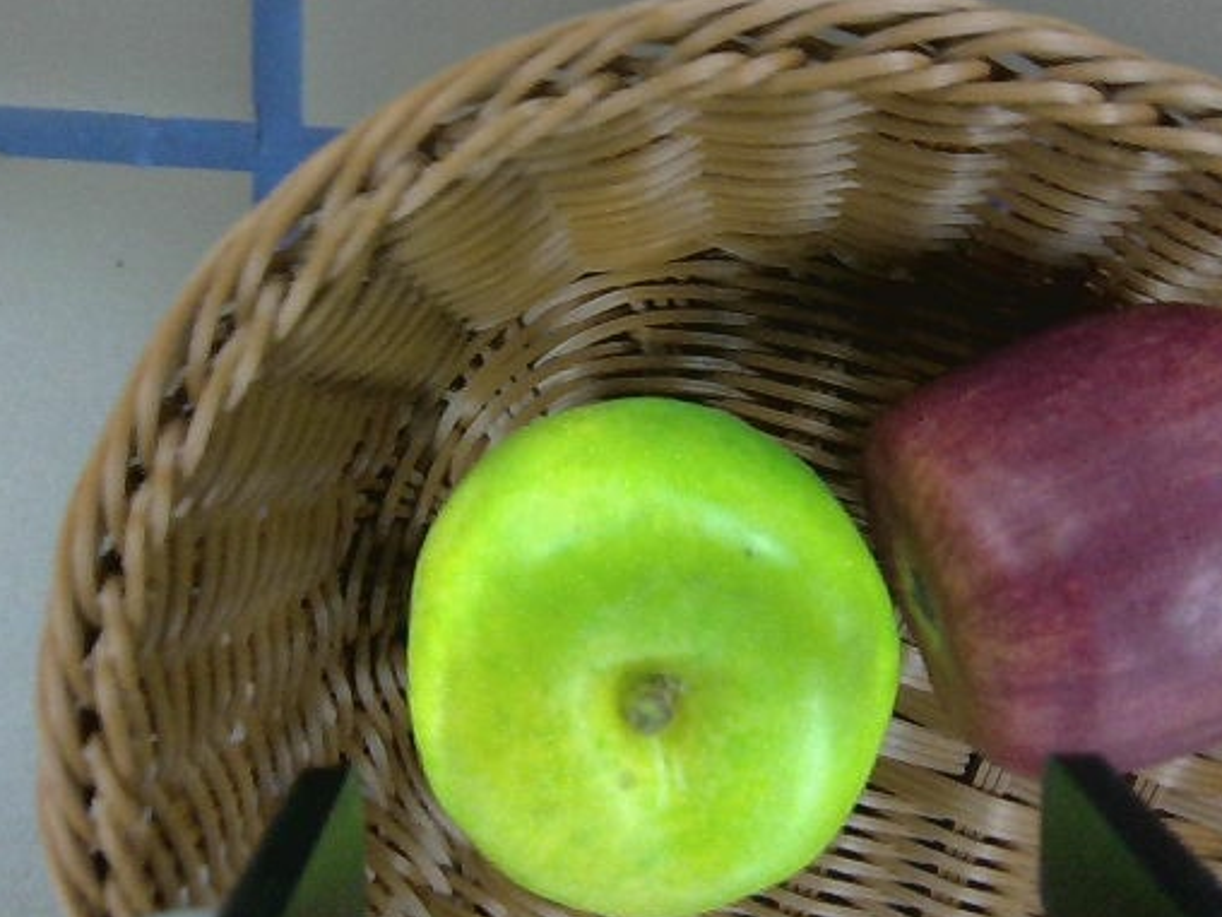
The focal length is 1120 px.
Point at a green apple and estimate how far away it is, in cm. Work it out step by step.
Location: (657, 641)
Endpoints: (410, 658), (898, 658)
Size in the image = 898 - 410 = 488 px
Physical size ≈ 7.4 cm
Distance = focal length × physical size / size in the image = 1120 × 7.4 / 488 = 17.0 cm
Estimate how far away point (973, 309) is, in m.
0.22
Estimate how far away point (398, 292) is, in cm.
18.6
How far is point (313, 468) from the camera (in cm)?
20.3
